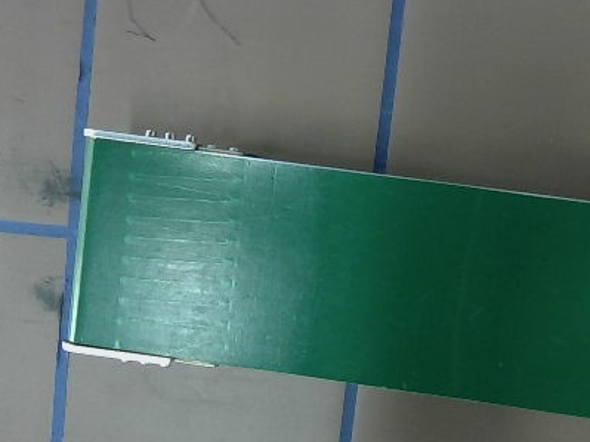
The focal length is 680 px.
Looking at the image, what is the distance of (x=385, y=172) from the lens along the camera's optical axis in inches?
21.24

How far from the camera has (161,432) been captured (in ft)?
1.864

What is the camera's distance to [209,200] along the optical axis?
48.0 centimetres

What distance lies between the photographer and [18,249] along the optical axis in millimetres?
572

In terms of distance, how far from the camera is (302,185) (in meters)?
0.473

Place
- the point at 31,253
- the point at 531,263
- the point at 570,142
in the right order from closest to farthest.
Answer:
the point at 531,263, the point at 570,142, the point at 31,253

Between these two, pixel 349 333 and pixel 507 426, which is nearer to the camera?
pixel 349 333

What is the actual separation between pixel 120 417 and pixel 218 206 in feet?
0.714

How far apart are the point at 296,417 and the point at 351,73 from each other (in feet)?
0.922

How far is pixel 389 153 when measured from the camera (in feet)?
1.766

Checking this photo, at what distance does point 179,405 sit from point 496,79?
14.39 inches

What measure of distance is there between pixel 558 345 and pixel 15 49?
47.3 cm

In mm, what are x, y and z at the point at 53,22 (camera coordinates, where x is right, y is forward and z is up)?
(-192, 560, 158)

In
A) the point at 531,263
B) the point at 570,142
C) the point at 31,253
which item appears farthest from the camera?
the point at 31,253

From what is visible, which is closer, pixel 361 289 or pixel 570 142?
pixel 361 289

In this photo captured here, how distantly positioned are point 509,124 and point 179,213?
26.1 cm

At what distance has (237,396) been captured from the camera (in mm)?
561

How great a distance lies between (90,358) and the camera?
22.47 inches

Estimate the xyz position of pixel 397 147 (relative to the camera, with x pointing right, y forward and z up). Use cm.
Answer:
(8.0, 53.8, 5.8)

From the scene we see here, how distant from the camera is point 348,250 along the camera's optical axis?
47.2 centimetres

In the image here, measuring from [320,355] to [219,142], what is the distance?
190mm

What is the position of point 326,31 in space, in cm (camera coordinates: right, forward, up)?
(2.4, 53.9, 14.7)
